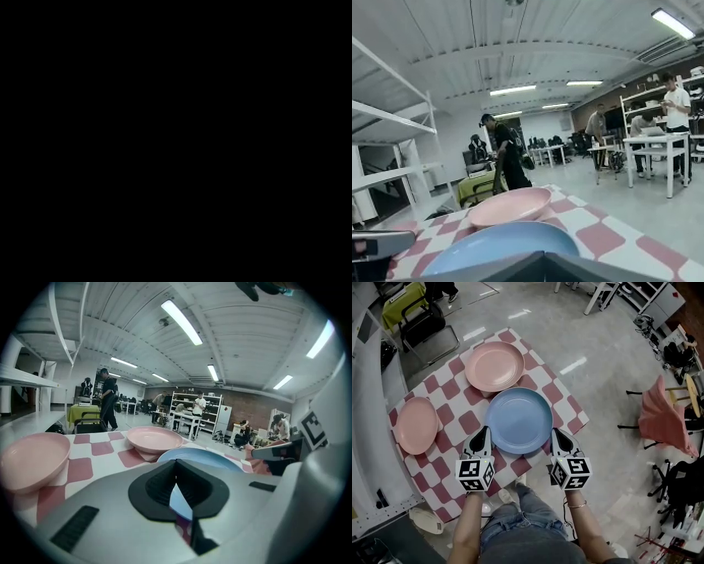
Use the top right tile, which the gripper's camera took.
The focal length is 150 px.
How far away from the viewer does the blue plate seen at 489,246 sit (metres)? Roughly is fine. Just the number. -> 0.25
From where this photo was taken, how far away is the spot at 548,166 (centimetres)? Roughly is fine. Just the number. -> 559
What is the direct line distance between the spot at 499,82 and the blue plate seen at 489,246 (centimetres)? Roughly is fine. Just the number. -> 455
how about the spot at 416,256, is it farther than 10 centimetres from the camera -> Yes
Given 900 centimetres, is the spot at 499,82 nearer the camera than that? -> Yes
